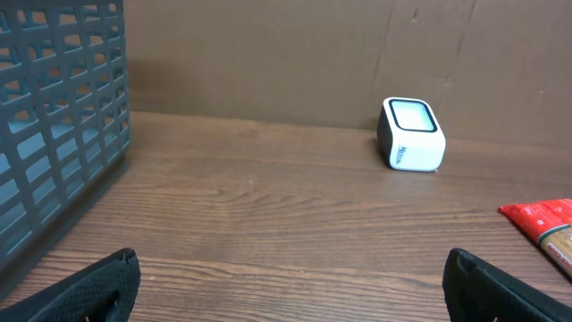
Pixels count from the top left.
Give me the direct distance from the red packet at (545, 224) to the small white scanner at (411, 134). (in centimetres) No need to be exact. 20
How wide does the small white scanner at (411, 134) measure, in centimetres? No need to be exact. 11
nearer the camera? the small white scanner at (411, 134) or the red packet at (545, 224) red packet
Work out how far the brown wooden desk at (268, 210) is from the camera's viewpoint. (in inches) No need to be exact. 15
